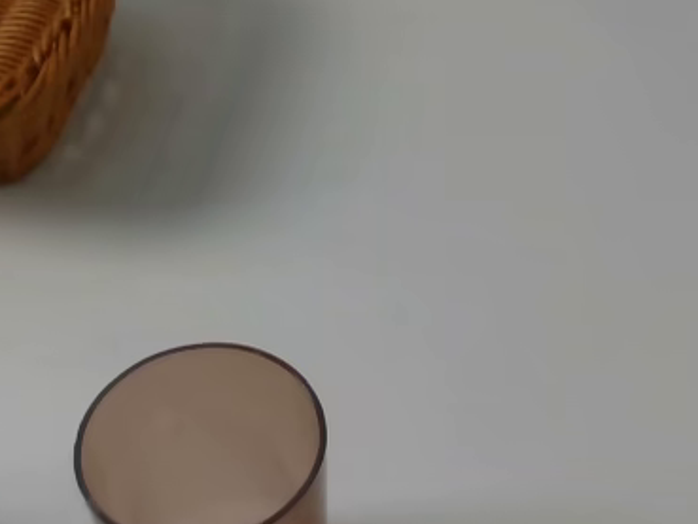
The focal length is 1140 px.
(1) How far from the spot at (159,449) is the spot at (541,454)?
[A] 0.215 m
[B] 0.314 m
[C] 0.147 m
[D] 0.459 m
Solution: [C]
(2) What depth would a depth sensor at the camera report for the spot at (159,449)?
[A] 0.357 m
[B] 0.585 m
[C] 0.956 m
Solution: [A]
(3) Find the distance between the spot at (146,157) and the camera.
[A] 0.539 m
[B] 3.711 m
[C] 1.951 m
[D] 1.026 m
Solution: [A]
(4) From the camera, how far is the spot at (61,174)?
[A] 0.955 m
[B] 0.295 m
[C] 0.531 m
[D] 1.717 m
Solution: [C]
